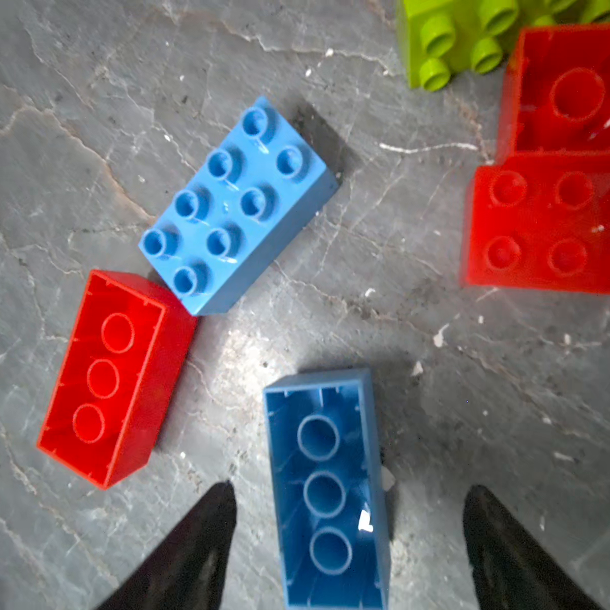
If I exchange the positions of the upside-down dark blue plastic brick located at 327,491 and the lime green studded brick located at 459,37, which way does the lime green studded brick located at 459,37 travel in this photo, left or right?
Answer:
left
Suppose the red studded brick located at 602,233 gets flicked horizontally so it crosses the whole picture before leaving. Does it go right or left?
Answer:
left
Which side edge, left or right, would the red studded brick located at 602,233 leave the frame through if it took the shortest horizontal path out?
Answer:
right
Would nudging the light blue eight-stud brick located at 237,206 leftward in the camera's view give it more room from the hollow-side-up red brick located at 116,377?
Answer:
no
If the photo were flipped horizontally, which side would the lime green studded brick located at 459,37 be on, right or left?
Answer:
left
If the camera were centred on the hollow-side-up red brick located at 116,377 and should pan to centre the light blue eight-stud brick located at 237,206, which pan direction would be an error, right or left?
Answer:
left
